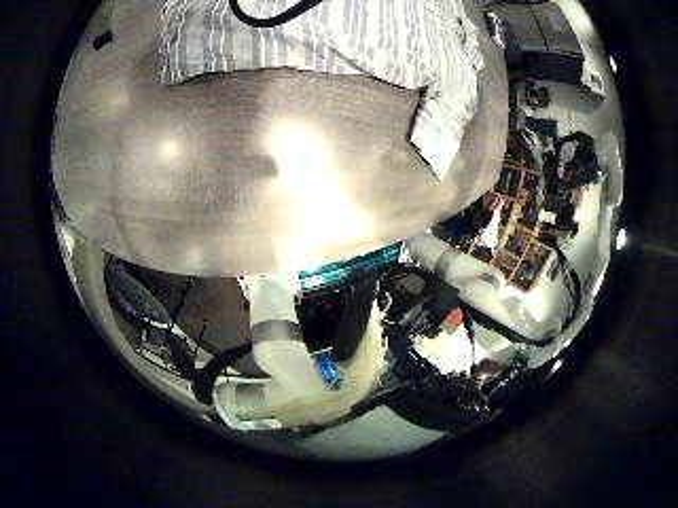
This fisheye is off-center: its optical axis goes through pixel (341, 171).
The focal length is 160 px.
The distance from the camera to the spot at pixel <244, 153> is 16.6 cm.
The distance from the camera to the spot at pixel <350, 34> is 16.8 cm.
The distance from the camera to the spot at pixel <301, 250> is 22.4 cm.
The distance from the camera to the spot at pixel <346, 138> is 21.5 cm.
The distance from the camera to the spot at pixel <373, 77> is 21.0 cm.
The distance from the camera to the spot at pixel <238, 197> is 17.3 cm.
